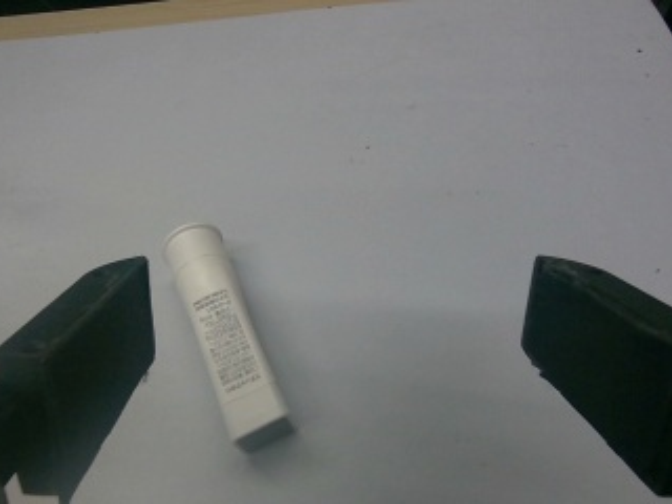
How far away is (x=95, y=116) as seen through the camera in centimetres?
29.0

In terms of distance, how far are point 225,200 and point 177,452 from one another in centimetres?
12.1

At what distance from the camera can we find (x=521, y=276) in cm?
18.5

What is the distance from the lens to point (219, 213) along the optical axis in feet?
0.729

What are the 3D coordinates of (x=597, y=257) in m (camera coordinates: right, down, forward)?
(0.101, 0.002, 0.187)

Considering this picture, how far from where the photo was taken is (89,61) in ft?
1.117

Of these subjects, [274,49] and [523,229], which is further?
[274,49]

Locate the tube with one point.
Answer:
(225, 341)

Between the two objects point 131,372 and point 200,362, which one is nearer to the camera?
point 131,372

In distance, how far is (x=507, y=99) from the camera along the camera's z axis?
25.0 centimetres

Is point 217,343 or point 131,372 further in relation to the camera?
point 217,343

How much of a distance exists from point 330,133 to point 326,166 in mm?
26

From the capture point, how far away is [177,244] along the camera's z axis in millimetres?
180

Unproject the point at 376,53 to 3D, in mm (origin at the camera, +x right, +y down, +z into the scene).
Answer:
(25, -126, 292)

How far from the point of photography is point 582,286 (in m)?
0.083

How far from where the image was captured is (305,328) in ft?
0.589

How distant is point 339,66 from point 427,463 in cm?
23.4

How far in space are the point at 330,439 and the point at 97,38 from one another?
37.6cm
